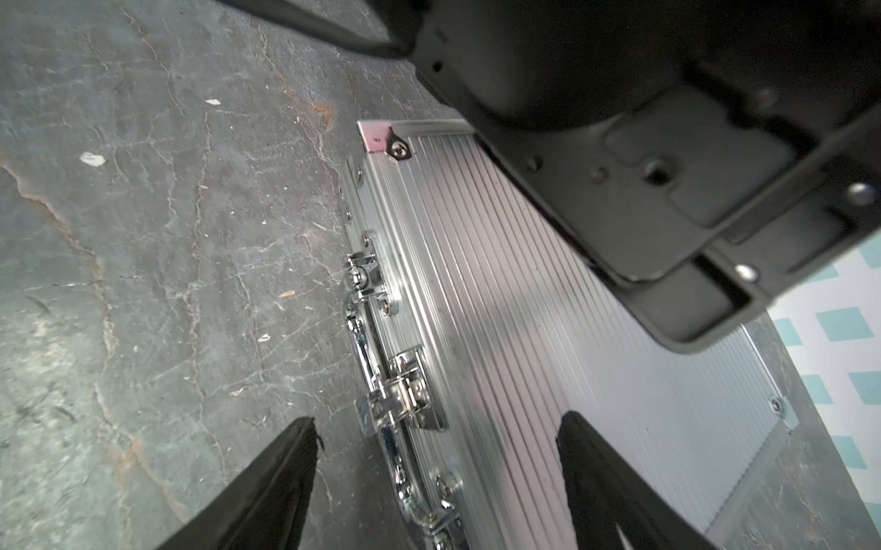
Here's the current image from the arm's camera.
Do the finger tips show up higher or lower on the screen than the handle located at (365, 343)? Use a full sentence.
The finger tips are lower in the photo.
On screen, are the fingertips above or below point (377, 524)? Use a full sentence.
The fingertips appear above point (377, 524) in the picture.
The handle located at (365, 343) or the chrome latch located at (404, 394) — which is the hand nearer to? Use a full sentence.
Among the handle located at (365, 343) and the chrome latch located at (404, 394), the end effector's fingertips are closer to the chrome latch.
